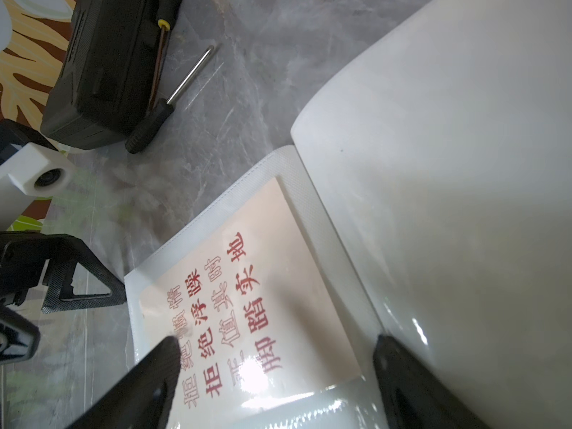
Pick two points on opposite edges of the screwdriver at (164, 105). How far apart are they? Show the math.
Actual size ≈ 11.1 cm
Edges: (130, 152), (209, 46)
Size in the image = √((209 - 130)² + (152 - 46)²) = 132 px
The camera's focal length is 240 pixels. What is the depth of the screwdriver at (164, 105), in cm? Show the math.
Depth = focal length · actual size / size in the image = 240 · 11.1 / 132 = 20.2 cm
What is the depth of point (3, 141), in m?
0.165
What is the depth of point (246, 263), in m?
0.117
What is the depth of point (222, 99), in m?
0.156
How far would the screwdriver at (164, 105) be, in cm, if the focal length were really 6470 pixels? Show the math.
Depth = focal length · actual size / size in the image = 6470 · 11.1 / 132 = 544.1 cm
